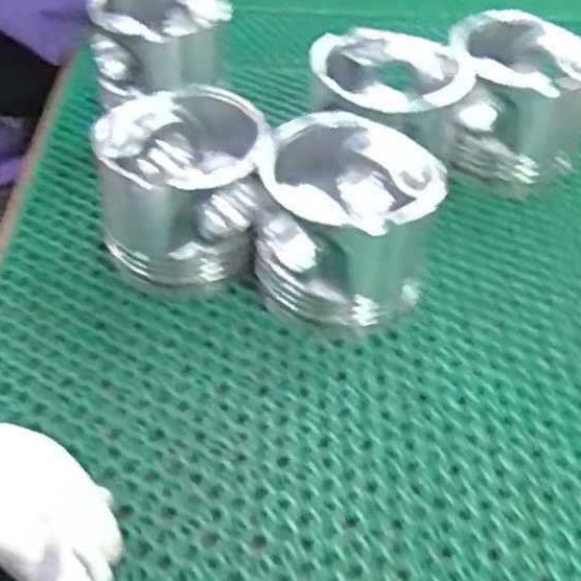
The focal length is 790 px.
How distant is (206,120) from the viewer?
476 millimetres

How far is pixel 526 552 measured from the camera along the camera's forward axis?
0.367 meters

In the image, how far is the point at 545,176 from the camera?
53.8 centimetres

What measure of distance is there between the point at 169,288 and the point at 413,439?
0.523 feet

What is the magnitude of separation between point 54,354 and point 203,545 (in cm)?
13.8

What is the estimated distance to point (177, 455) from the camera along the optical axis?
1.268ft

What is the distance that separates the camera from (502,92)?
1.608 feet

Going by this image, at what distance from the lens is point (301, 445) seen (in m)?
0.395

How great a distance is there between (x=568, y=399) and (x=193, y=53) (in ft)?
1.052

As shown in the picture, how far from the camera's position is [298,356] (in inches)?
17.12

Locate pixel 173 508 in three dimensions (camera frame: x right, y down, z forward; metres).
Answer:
(-0.054, 0.100, 0.368)

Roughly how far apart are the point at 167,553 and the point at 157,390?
0.089 metres

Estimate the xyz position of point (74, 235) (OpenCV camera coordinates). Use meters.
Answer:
(-0.137, -0.035, 0.491)

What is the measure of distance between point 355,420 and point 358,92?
0.671ft

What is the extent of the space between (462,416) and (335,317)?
82mm

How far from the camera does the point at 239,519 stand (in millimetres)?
367

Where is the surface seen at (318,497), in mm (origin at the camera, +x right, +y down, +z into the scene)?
(12, 96, 377)

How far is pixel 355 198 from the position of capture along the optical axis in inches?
17.97
